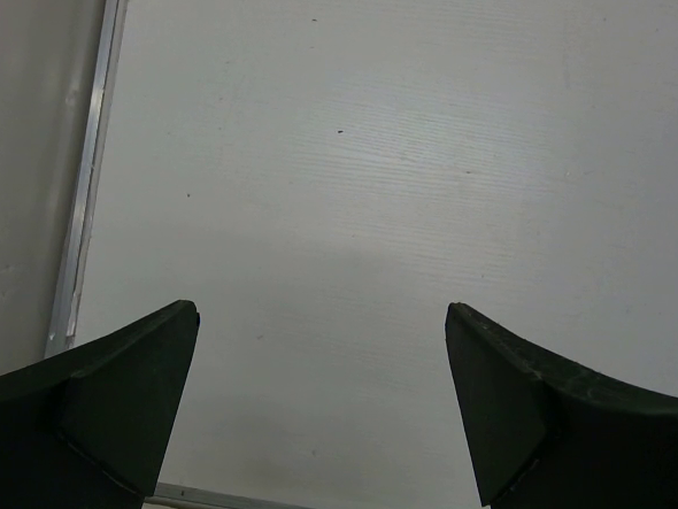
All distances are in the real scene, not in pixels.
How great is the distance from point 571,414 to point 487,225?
31.6cm

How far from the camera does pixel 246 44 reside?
1.233 feet

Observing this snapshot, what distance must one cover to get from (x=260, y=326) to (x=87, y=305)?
0.485 ft

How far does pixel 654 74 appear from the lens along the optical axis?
369mm

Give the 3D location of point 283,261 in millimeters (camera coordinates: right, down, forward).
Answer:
(-46, 6, 372)

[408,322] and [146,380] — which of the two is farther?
[408,322]

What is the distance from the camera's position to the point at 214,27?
377mm

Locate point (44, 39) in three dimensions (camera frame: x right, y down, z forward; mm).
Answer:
(-238, -174, 361)

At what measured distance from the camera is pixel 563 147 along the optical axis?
369 mm

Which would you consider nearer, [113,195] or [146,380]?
[146,380]

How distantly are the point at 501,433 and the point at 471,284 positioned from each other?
11.04 inches

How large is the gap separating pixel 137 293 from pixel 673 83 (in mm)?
475

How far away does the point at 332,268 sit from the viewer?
0.371 m

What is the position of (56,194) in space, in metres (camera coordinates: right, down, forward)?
(-0.251, -0.053, 0.396)

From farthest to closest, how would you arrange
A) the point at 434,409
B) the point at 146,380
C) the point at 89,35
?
the point at 89,35 → the point at 434,409 → the point at 146,380

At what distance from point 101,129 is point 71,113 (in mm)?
39

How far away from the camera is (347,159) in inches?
14.66

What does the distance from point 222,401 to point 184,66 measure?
0.925ft

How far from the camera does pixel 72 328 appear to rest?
380 mm

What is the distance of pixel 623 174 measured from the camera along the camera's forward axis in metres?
0.368

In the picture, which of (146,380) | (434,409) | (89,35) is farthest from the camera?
(89,35)

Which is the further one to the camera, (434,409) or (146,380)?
(434,409)

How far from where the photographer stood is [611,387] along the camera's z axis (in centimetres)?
7.8
